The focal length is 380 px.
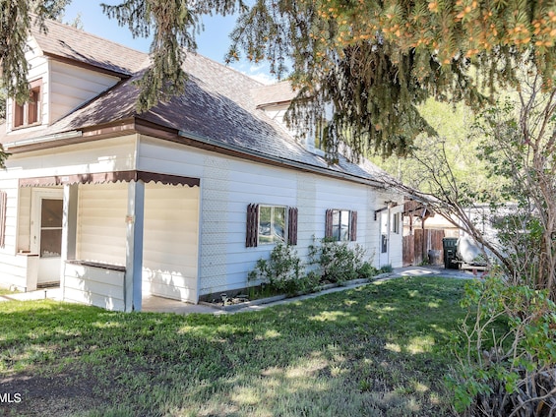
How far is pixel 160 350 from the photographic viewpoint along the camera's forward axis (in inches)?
177

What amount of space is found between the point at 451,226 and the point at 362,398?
23943 millimetres

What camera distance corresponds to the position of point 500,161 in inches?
246

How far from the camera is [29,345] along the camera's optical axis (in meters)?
4.51

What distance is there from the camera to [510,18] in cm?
183

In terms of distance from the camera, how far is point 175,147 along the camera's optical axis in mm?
6790

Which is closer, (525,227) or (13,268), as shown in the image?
(525,227)

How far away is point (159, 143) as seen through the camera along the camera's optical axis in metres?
6.52

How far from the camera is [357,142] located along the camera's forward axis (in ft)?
18.8

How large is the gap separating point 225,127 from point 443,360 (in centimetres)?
608

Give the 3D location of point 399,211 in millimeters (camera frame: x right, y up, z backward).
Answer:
(4911, -141, -15530)

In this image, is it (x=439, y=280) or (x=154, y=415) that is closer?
(x=154, y=415)

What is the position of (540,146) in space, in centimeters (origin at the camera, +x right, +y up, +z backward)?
(261, 62, -384)

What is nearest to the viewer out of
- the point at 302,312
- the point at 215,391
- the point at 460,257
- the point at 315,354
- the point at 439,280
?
the point at 215,391

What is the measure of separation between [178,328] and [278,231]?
4.36m

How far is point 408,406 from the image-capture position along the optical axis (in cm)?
333

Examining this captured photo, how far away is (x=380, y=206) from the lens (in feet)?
46.3

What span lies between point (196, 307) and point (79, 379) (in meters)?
3.52

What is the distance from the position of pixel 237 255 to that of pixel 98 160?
3.34 meters

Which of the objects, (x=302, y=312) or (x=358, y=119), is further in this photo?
(x=302, y=312)

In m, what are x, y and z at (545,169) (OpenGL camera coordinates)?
(2.38, 0.35, -3.44)

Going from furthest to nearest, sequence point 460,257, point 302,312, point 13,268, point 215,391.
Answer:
1. point 460,257
2. point 13,268
3. point 302,312
4. point 215,391

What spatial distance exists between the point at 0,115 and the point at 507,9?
65.7ft
